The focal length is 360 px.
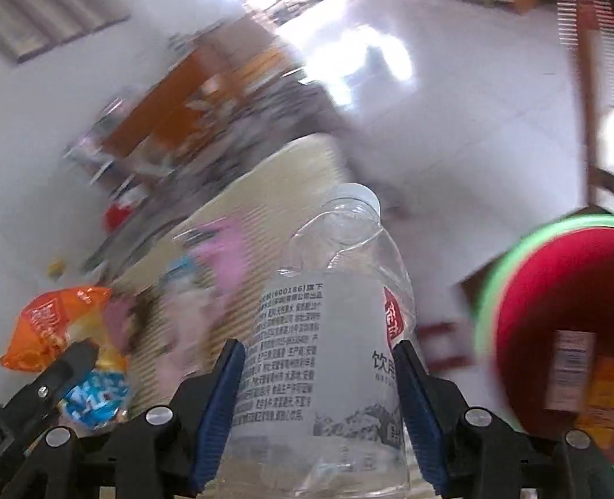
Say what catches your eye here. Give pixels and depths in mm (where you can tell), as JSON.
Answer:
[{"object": "clear water bottle", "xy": [322, 381]}, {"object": "red bin", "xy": [600, 277], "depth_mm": 295}]

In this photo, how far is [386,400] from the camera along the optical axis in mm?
91

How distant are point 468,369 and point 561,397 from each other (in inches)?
9.56

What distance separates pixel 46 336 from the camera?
0.616ft

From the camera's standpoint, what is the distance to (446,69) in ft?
5.782

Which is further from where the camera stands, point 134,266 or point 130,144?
point 130,144

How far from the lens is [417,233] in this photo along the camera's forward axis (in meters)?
0.313

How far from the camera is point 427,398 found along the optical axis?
8.2cm

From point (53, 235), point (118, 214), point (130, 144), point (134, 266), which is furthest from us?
point (118, 214)

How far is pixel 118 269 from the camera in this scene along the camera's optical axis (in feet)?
2.412

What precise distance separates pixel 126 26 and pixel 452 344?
3375 mm

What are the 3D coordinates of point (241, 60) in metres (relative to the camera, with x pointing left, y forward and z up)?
(0.631, 3.031, 1.813)

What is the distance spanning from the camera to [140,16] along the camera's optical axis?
8.953ft

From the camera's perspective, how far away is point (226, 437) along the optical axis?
8.7cm

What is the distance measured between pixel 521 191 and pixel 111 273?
1.284m

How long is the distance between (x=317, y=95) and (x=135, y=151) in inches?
22.15

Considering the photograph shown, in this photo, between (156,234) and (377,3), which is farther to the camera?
(377,3)

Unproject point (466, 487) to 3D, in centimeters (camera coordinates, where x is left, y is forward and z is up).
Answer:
(-3.4, 5.7, -5.0)
